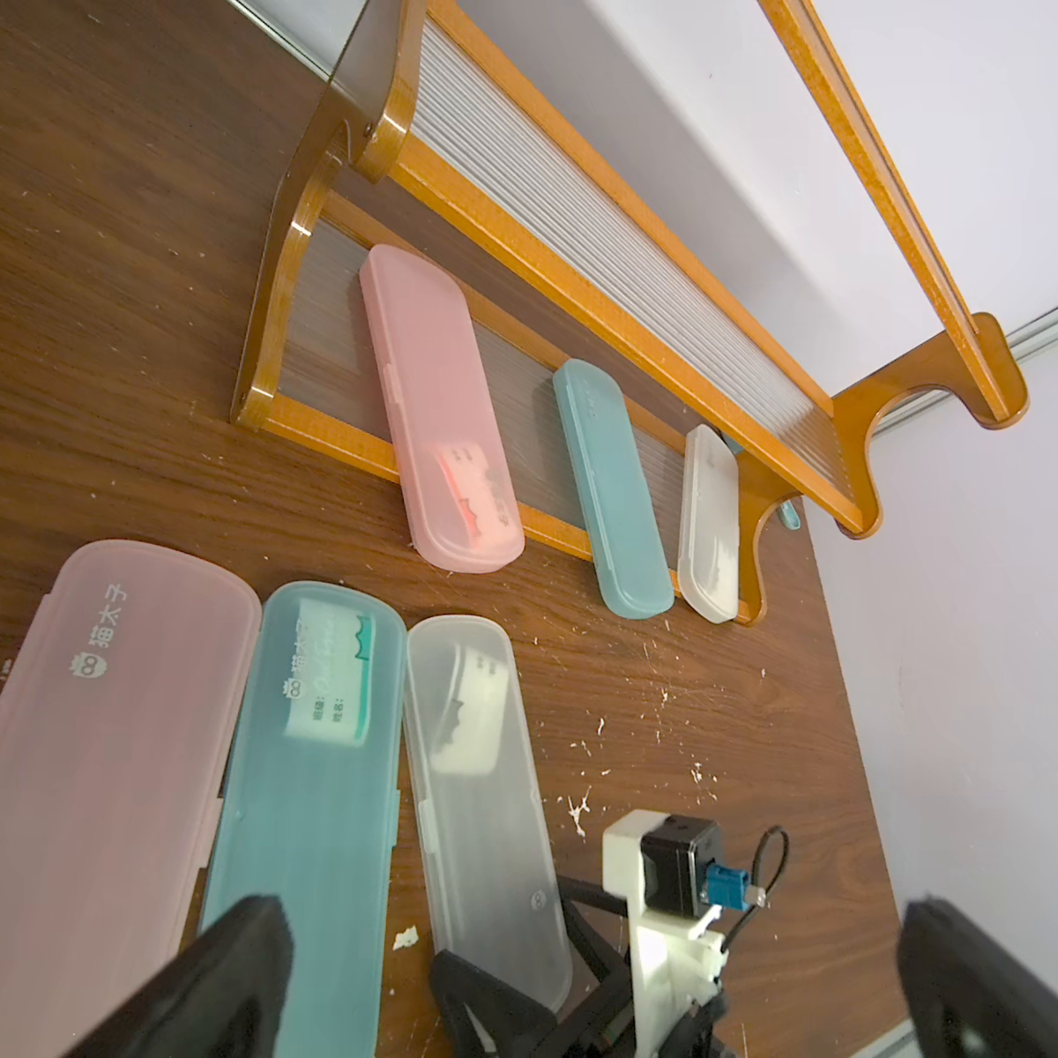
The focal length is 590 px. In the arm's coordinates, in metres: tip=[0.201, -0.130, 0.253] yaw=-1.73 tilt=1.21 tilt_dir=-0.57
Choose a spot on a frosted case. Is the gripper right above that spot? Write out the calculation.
Frosted case: pixel (491, 883)
Going straight down, the gripper lands at: (172, 948)
Offset right in the picture ≈ 0.137 m
Offset up in the picture ≈ 0.031 m
Picture right, in the arm's axes = (cos(yaw), sin(yaw)) = (cos(-1.73), sin(-1.73)) = (-0.159, -0.987)
Picture up, in the arm's axes = (-sin(yaw), cos(yaw)) = (0.987, -0.159)
Move = offset right × picture right + offset up × picture up = 0.137 × (-0.159, -0.987) + 0.031 × (0.987, -0.159) = (0.009, -0.140) m
Goal = tip + move = (0.201, -0.130) + (0.009, -0.140) = (0.210, -0.270) m
Length of the move = √(0.009² + (-0.140)²) = 0.140 m
Lined up (within 0.02 m)? 0.140 ≥ 0.02, so no
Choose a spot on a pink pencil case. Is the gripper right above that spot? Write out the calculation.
Pink pencil case: pixel (44, 916)
Going straight down, the gripper lands at: (172, 948)
Offset right in the picture ≈ -0.046 m
Offset up in the picture ≈ 0.007 m
Picture right, in the arm's axes = (cos(yaw), sin(yaw)) = (cos(-1.73), sin(-1.73)) = (-0.159, -0.987)
Picture up, in the arm's axes = (-sin(yaw), cos(yaw)) = (0.987, -0.159)
Move = offset right × picture right + offset up × picture up = -0.046 × (-0.159, -0.987) + 0.007 × (0.987, -0.159) = (0.014, 0.044) m
Goal = tip + move = (0.201, -0.130) + (0.014, 0.044) = (0.215, -0.086) m
Length of the move = √(0.014² + 0.044²) = 0.046 m
Lined up (within 0.02 m)? 0.046 ≥ 0.02, so no
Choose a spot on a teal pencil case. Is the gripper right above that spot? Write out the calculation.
Teal pencil case: pixel (309, 821)
Going straight down, the gripper lands at: (172, 948)
Offset right in the picture ≈ 0.033 m
Offset up in the picture ≈ 0.047 m
Picture right, in the arm's axes = (cos(yaw), sin(yaw)) = (cos(-1.73), sin(-1.73)) = (-0.159, -0.987)
Picture up, in the arm's axes = (-sin(yaw), cos(yaw)) = (0.987, -0.159)
Move = offset right × picture right + offset up × picture up = 0.033 × (-0.159, -0.987) + 0.047 × (0.987, -0.159) = (0.041, -0.040) m
Goal = tip + move = (0.201, -0.130) + (0.041, -0.040) = (0.242, -0.170) m
Length of the move = √(0.041² + (-0.040)²) = 0.057 m
Lined up (within 0.02 m)? 0.057 ≥ 0.02, so no
